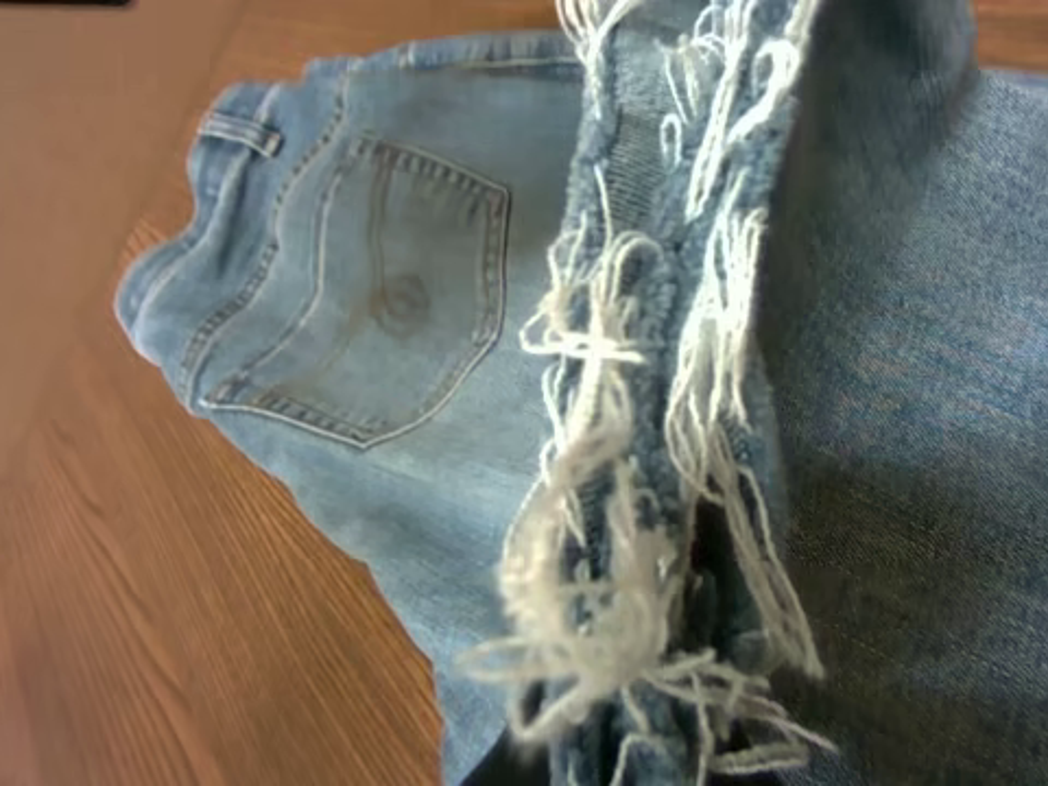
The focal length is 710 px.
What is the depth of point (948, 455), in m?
0.165
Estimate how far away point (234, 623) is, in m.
0.326
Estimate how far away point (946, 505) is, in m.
0.162
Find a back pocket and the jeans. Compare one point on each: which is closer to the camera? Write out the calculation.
Back pocket: at (374, 356), depth ≈ 27.9 cm
Jeans: at (1009, 402), depth ≈ 16.2 cm
Compare the depths: 16.2 < 27.9
Answer: jeans
